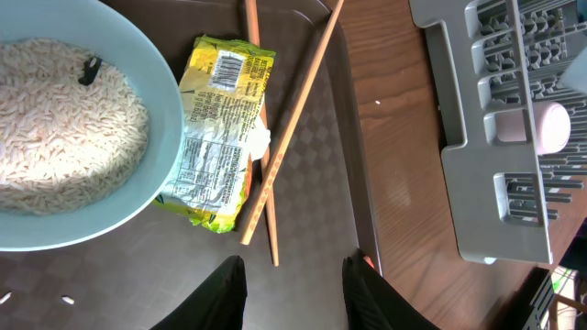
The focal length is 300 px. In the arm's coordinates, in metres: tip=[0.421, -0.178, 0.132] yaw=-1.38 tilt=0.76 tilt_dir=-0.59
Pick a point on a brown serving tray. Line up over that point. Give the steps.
Brown serving tray: at (129, 273)
Going straight down, the gripper lands at: (207, 231)
Error right in the image ≈ -0.034 m
Error up in the image ≈ -0.032 m
Image right, in the arm's axes = (cos(yaw), sin(yaw)) = (cos(-1.38), sin(-1.38)) = (0.190, -0.982)
Image up, in the arm's axes = (-sin(yaw), cos(yaw)) = (0.982, 0.190)
Move = error right · image right + error up · image up = -0.034 · (0.190, -0.982) + (-0.032) · (0.982, 0.190) = (-0.038, 0.027) m
New position = tip + move = (0.421, -0.178) + (-0.038, 0.027) = (0.383, -0.151) m
Length of the move = √((-0.038)² + 0.027²) = 0.047 m
Lined up before the move (within 0.02 m)? 0.047 ≥ 0.02, so no
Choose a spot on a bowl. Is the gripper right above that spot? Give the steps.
Bowl: at (80, 22)
Going straight down, the gripper lands at: (207, 231)
Error right in the image ≈ -0.065 m
Error up in the image ≈ 0.109 m
Image right, in the arm's axes = (cos(yaw), sin(yaw)) = (cos(-1.38), sin(-1.38)) = (0.190, -0.982)
Image up, in the arm's axes = (-sin(yaw), cos(yaw)) = (0.982, 0.190)
Move = error right · image right + error up · image up = -0.065 · (0.190, -0.982) + 0.109 · (0.982, 0.190) = (0.095, 0.085) m
New position = tip + move = (0.421, -0.178) + (0.095, 0.085) = (0.516, -0.093) m
Length of the move = √(0.095² + 0.085²) = 0.127 m
Lined up (within 0.02 m)? 0.127 ≥ 0.02, so no
